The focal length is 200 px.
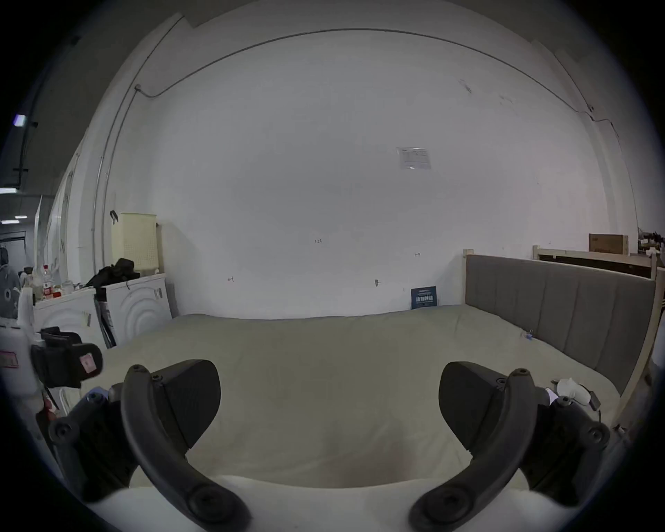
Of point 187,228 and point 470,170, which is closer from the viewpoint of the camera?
point 470,170

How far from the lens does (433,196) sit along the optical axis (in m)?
1.100

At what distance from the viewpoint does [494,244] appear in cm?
108.4

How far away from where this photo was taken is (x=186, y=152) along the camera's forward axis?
116.5 centimetres

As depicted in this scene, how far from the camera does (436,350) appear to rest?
61.2cm

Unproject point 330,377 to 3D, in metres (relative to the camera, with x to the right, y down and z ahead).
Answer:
(-0.008, 0.344, 0.553)

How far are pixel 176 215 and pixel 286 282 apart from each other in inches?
43.16

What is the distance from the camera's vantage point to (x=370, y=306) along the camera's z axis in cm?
118.2

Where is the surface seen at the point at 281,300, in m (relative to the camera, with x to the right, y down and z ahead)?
(-0.327, 0.216, 1.213)

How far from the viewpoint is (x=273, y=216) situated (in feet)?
3.840

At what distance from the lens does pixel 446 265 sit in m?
1.129

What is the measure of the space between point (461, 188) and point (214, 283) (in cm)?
183.6

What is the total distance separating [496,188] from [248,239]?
1.797 metres

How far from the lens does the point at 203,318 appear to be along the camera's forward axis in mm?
1121

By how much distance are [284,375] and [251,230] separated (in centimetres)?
93.1

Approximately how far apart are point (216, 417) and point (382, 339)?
26.25 inches

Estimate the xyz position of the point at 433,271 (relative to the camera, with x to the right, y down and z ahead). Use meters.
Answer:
(0.631, 0.033, 1.140)

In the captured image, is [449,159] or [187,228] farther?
[187,228]

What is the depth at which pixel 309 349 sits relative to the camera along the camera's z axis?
2.446ft

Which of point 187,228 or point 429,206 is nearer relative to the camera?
point 429,206

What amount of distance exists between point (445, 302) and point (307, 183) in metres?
1.162
